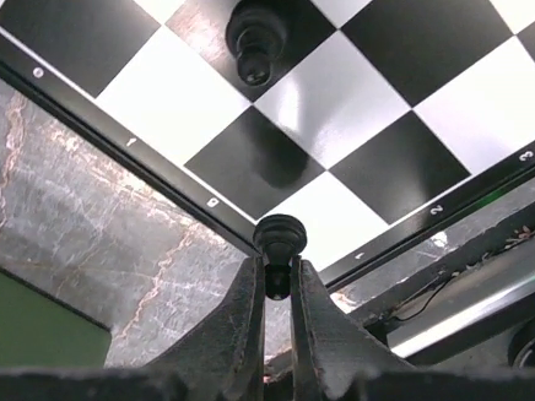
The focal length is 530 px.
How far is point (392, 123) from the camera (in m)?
0.15
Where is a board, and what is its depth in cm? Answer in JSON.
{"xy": [492, 27], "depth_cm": 13.2}
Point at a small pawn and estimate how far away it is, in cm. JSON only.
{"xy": [279, 238], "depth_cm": 15.1}
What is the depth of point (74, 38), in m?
0.14
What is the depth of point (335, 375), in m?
0.07
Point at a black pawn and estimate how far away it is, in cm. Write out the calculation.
Pixel: (257, 27)
Endpoints: (227, 27), (281, 52)
Apparent span = √((281 − 227)² + (52 − 27)²) = 60 px
True span ≈ 1.4 cm
Depth = focal length × true span ÷ apparent span = 530 × 1.4 ÷ 60 = 12.4 cm
